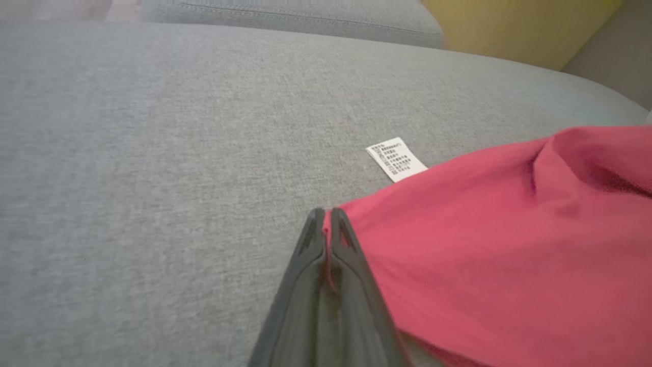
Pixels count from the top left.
Out of the point at (53, 47) and the point at (209, 146), which one is the farther away?
The point at (53, 47) is deeper.

How far off is the red hem at (509, 255) from whoever took this picture? A rough figure will do.
The red hem at (509, 255) sits about 11 centimeters away.

What's the range from the camera to the point at (216, 303)? A rough figure will do.
Roughly 8 centimeters from the viewpoint.

Tell me the distance between the camera and the point at (127, 128). A rough figure will do.
I'd estimate 12 centimeters.

Depth estimate for the point at (463, 196), please. A rough figure will do.
The point at (463, 196) sits about 13 centimeters away.

the depth at the point at (460, 62)? A rough figure will do.
Its depth is about 27 centimeters.

Give the depth of the point at (256, 34) relative to the camera. A rough figure will do.
Depth: 22 centimeters.

